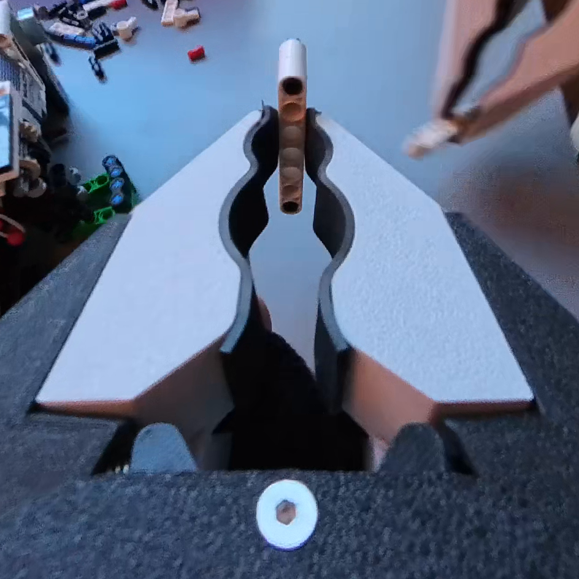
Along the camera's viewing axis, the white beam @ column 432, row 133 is 18.8 centimetres out.
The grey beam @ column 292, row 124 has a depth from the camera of 12.2 centimetres.
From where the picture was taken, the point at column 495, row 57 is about 25.1 centimetres away.
